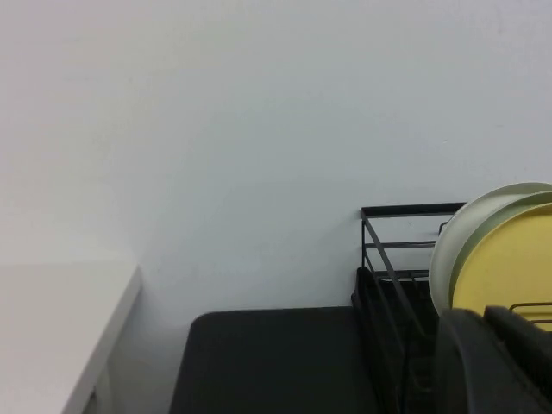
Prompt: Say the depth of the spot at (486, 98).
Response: roughly 25.7 inches

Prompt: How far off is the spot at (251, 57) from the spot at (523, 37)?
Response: roughly 12.8 inches

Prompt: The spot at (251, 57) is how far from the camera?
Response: roughly 25.3 inches

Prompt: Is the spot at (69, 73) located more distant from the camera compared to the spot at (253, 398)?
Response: yep

